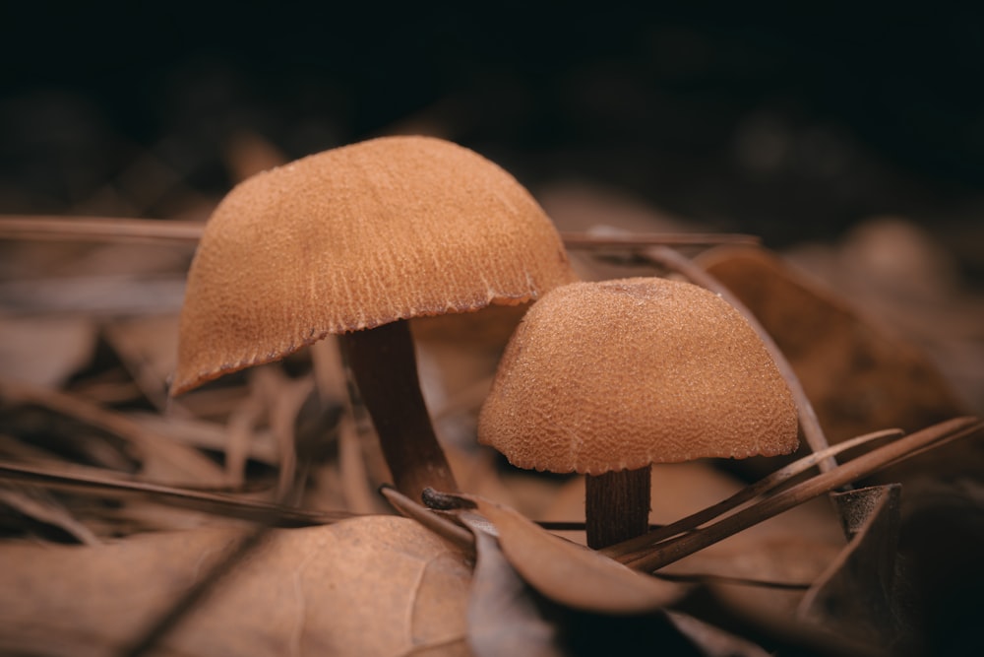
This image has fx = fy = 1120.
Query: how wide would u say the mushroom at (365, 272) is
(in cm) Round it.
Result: 3
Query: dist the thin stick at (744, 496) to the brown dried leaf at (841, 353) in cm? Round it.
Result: 3
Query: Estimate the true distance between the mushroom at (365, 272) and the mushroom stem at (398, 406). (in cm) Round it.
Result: 2
